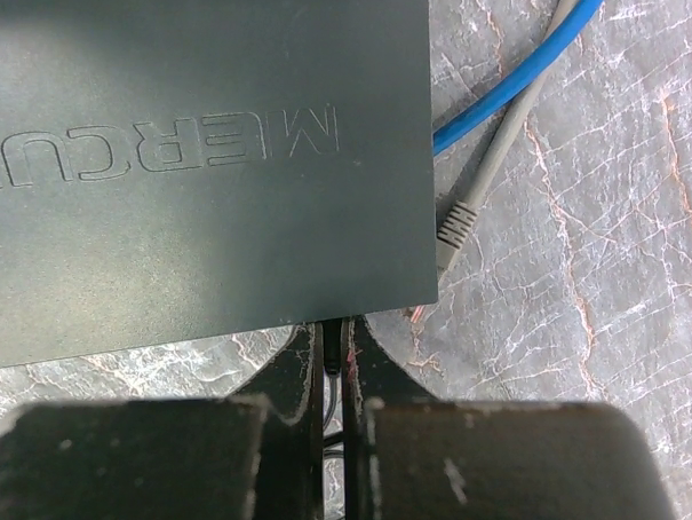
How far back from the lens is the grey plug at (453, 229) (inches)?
About 6.1 in.
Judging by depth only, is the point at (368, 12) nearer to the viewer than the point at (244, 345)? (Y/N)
Y.
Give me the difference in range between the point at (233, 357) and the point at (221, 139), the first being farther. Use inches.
About 2.0 in.
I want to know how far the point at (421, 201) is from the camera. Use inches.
About 4.7 in.
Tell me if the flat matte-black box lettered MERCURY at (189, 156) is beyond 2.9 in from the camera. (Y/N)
Y.
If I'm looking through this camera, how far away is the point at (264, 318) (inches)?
About 4.8 in.
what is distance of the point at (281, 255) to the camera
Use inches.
About 4.6 in.
